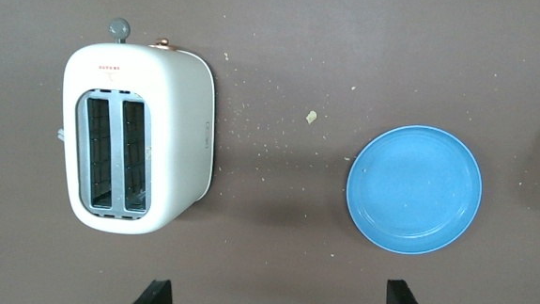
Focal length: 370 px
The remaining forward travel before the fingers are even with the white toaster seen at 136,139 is 283 mm.
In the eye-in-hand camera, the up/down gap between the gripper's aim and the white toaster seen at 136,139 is 50 mm up.
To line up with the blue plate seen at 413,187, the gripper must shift right.
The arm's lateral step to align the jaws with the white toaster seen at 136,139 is 194 mm to the left.
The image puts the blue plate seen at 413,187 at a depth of 555 mm.
